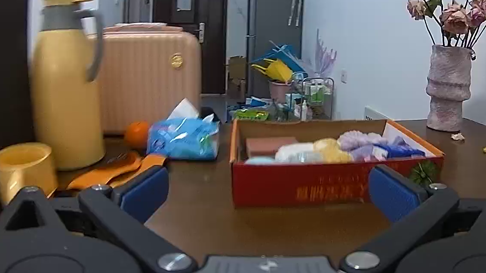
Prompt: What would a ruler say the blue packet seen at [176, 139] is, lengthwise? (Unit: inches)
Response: I'd put the blue packet seen at [176, 139] at 5.3 in.

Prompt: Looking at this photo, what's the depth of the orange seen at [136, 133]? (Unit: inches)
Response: Close to 23.9 in.

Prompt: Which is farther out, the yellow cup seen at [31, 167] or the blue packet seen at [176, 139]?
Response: Farther: the blue packet

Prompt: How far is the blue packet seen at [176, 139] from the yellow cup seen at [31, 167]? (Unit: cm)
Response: 28.8 cm or so.

